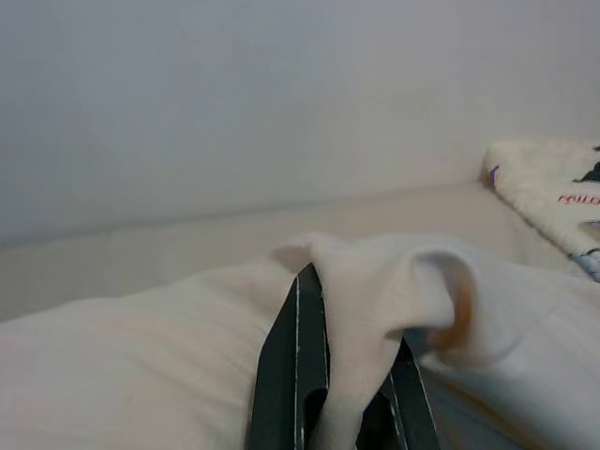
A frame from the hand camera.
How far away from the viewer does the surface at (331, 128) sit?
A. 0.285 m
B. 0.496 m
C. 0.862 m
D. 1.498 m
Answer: C. 0.862 m
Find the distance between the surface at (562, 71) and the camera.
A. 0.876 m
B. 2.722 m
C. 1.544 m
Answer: A. 0.876 m
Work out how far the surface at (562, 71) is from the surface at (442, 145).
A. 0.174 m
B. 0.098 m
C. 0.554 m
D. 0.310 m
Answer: D. 0.310 m
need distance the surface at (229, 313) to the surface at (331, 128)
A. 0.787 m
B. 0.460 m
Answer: A. 0.787 m
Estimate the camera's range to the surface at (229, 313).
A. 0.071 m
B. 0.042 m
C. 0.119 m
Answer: C. 0.119 m
